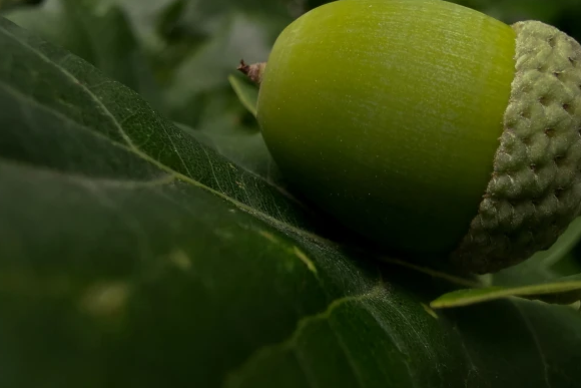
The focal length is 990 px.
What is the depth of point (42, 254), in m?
0.05
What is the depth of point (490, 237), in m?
0.07
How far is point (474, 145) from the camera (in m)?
0.07
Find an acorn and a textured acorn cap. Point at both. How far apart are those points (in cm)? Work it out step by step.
Acorn: at (438, 128), depth ≈ 6.6 cm
Textured acorn cap: at (542, 153), depth ≈ 6.8 cm
Difference across the image ≈ 0.8 cm
Depth difference = 6.8 − 6.6 = 0.2 cm
Straight-line distance = √(difference across the image² + depth difference²) = √(0.8² + 0.2²) = 0.8 cm
